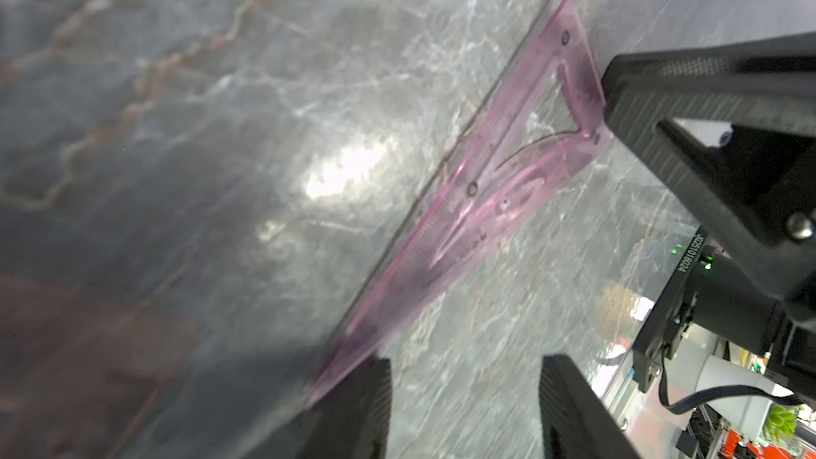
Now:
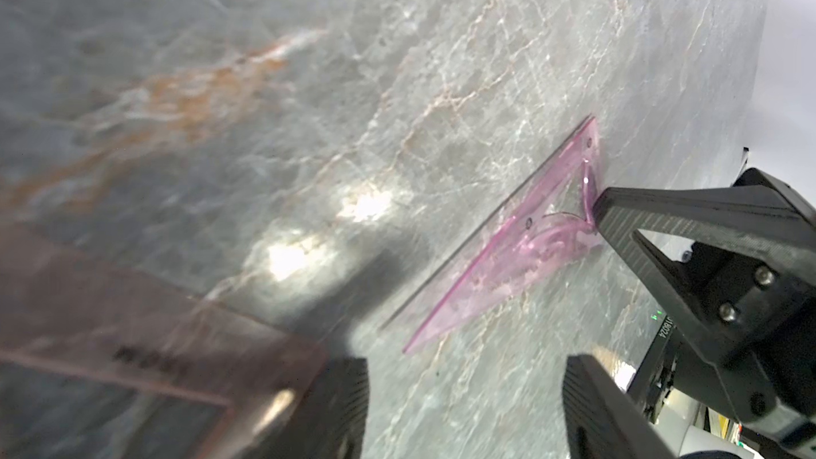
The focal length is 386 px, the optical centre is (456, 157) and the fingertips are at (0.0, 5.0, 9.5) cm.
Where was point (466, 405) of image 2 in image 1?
[427, 365]
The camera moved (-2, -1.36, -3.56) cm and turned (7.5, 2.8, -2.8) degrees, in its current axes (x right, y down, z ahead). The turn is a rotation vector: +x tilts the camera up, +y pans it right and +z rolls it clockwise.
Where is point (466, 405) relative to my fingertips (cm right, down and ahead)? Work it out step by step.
Match in image 1: (427, 365)
Lens distortion: small
With the camera's turn undone = (427, 365) rotated by (-7.5, -2.8, 2.8) degrees = (392, 435)
Shift in x = 392 - 466 = -74 px
Pixels from centre = 392 - 456 = -64 px
Depth = (focal length * move right - pixels from centre * move ahead) / shift = (386 * (-2) - (-64) * (-3.56)) / (-74) = (-772 - 227.84) / (-74) = -999.84 / (-74) = 13.5 cm
Right of the camera: about 0.3 cm
Down from the camera: about 8.1 cm
From the fingertips = (right, down, depth) - fingertips = (0.3, 8.1, 13.5) - (0.0, 5.0, 9.5) = (0.3, 3.1, 4.0) cm
Is that point where the fingertips would close? no
